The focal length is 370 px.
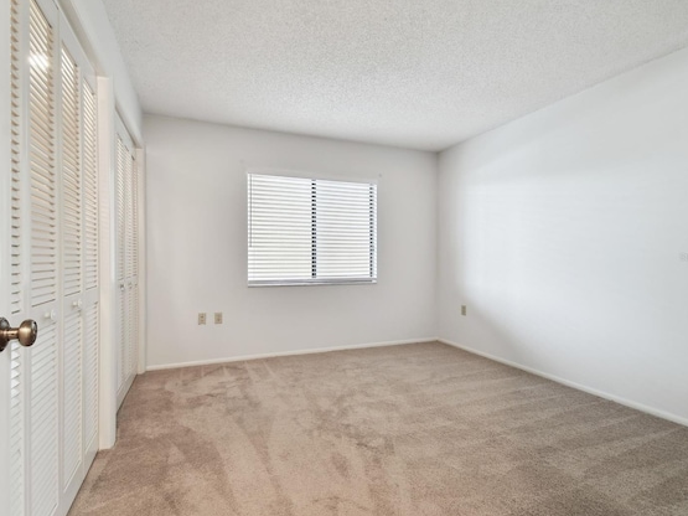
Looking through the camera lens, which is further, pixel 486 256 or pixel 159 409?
pixel 486 256

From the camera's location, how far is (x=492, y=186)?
391 centimetres

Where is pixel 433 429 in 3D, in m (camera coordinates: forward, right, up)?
(2.30, 0.55, -1.06)

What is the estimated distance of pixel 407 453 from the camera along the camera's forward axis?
201cm

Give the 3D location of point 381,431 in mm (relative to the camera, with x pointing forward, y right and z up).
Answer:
(2257, 222, -1053)

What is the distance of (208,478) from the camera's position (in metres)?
1.74

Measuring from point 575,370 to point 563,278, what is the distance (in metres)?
0.76

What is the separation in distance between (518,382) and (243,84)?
131 inches

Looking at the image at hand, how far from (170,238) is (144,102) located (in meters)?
1.21

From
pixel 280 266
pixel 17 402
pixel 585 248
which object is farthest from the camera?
pixel 280 266

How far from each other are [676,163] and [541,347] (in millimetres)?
1733

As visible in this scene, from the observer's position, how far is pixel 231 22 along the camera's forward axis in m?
2.08

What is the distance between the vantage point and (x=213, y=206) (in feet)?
11.8

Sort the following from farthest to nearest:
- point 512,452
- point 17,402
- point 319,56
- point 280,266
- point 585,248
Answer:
point 280,266 → point 585,248 → point 319,56 → point 512,452 → point 17,402

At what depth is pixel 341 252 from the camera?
4.19 metres

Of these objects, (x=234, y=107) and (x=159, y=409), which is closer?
(x=159, y=409)

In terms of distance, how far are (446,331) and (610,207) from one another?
225 cm

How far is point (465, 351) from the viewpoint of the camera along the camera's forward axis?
416cm

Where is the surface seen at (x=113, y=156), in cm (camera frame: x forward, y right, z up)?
(202, -131, 57)

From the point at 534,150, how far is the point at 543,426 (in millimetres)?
2351

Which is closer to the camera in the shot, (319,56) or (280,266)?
(319,56)

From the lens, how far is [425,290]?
465 centimetres

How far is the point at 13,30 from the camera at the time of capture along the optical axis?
0.98m
